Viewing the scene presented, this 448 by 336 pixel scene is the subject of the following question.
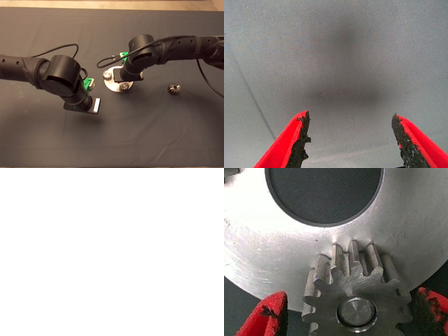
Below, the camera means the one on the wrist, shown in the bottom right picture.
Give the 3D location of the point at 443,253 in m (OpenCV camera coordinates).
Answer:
(0.048, 0.000, 0.134)

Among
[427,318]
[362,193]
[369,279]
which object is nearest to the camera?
[427,318]

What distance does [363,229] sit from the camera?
0.131 m

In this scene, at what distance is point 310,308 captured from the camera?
0.369ft

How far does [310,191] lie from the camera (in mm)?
130

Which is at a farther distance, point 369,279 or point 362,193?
point 362,193

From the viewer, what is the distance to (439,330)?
0.078 metres

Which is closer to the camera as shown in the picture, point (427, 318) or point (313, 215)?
point (427, 318)

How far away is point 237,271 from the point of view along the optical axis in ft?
0.454

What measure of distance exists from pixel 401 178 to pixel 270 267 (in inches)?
2.80

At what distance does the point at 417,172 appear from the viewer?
4.78 inches

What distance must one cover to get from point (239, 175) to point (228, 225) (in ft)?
0.077

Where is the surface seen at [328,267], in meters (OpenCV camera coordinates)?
(-0.003, 0.006, 0.115)

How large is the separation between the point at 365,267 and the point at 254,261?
0.179 ft

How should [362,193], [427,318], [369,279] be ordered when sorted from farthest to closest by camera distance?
[362,193], [369,279], [427,318]

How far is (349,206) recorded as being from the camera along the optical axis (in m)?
0.132

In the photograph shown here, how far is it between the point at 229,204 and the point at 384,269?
0.236ft

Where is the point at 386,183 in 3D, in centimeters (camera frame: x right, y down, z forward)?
(2.1, -2.9, 12.4)

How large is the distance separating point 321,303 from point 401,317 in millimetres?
30

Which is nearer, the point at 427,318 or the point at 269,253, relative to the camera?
the point at 427,318

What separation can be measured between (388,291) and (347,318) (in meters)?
0.019

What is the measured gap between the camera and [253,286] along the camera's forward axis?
0.141m

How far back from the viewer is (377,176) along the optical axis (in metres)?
0.127
